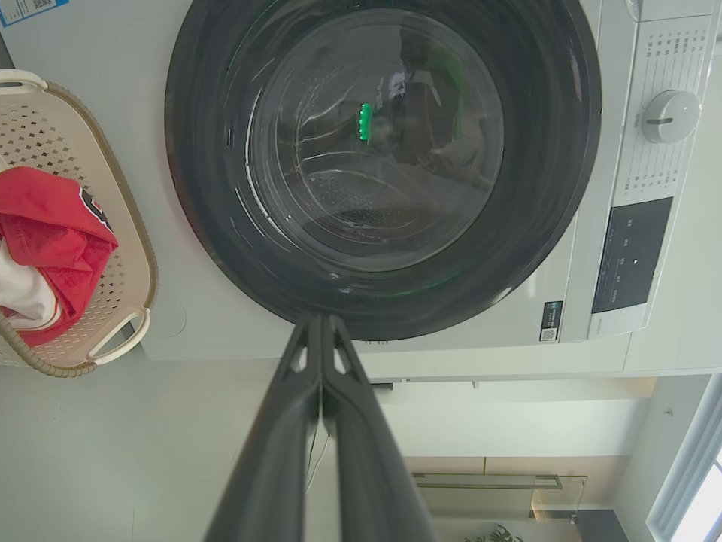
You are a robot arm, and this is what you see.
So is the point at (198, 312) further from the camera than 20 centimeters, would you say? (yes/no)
Yes
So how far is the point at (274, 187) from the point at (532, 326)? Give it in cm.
Around 43.5 centimeters
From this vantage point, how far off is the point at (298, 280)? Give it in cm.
Around 52.0 centimeters
